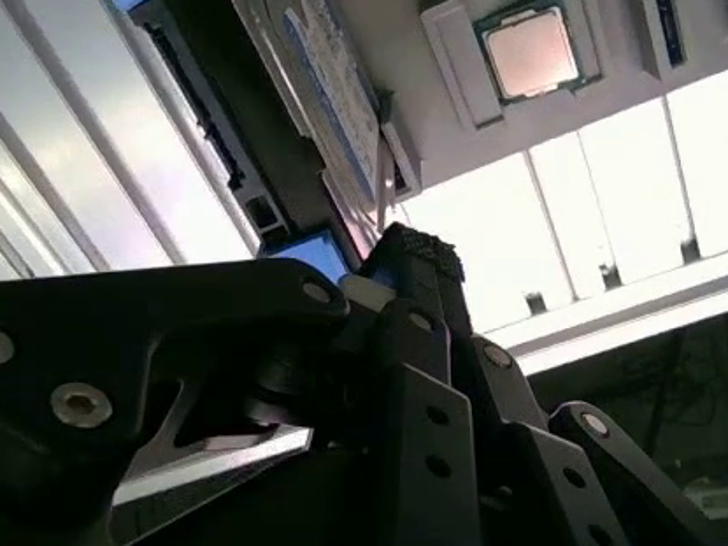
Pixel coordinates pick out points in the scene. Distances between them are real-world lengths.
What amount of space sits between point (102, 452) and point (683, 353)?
4.698 ft

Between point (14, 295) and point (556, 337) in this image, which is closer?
point (14, 295)

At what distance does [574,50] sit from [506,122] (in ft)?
0.13

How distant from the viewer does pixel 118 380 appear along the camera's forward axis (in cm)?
7.8

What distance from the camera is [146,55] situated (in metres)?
0.31

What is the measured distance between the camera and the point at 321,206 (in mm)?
172

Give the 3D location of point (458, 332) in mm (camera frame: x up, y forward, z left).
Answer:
(-11, 130, -18)

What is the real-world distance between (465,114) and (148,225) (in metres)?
0.17

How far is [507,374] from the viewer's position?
4.88 inches

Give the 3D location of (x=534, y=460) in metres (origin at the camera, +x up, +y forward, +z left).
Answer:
(-0.026, 0.093, -0.023)

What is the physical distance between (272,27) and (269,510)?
12.5 cm

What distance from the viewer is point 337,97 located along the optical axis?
8.37 inches

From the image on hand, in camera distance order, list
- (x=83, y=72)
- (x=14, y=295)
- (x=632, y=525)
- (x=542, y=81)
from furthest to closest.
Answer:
(x=83, y=72) > (x=542, y=81) > (x=632, y=525) > (x=14, y=295)

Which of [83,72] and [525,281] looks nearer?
[83,72]

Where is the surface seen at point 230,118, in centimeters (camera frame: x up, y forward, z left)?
(3.5, 16.2, 3.1)

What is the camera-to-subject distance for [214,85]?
15.9 cm

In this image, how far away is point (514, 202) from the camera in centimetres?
33.9

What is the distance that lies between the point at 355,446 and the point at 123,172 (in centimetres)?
27.7

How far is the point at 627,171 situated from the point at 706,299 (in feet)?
0.28

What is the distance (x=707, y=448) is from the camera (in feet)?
4.74

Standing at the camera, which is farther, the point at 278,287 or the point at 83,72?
the point at 83,72

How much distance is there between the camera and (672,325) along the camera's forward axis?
0.36m

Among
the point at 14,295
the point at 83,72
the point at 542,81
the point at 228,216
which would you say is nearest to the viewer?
the point at 14,295
